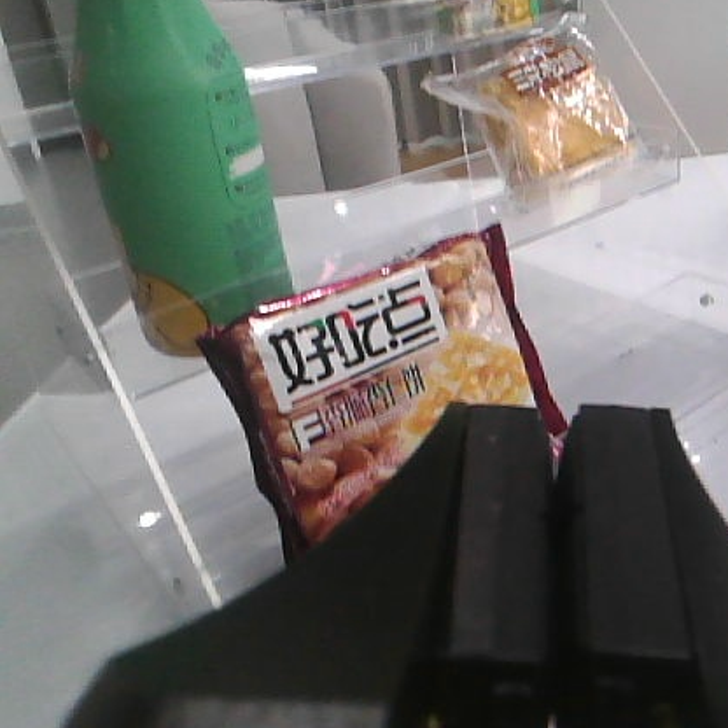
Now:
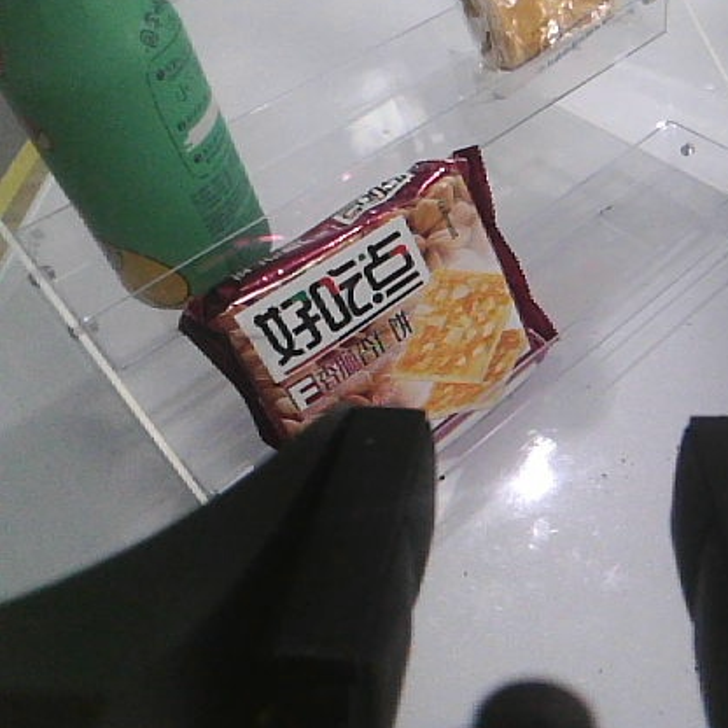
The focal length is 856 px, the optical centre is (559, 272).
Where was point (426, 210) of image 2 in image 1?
[447, 268]
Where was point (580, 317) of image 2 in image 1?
hidden
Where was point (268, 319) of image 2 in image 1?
[283, 340]
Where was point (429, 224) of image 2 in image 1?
[449, 281]
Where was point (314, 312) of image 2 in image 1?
[328, 343]
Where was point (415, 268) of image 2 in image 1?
[432, 322]
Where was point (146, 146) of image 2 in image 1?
[193, 162]
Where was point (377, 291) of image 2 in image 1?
[393, 336]
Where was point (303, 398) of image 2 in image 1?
[306, 436]
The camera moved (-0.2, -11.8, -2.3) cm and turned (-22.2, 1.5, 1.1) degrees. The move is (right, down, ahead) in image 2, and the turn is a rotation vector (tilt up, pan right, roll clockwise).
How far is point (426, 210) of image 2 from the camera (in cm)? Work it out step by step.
Match in image 1: (447, 268)
Lens distortion: small
With the camera's turn undone = (447, 268) rotated by (22.2, -1.5, -1.1) degrees = (410, -80)
Disparity in y = -80 - 210 = -290 px
Pixels from centre = -80 - 272 = -352 px
Depth = (focal length * move down - pixels from centre * move ahead) / disparity = (856 * (-11.8) - (-352) * (-2.3)) / (-290) = (-10100.8 - 809.6) / (-290) = -10910.4 / (-290) = 37.6 cm
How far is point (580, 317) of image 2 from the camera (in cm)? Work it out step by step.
Match in image 1: hidden, so can't triangulate
Depth: about 48.0 cm
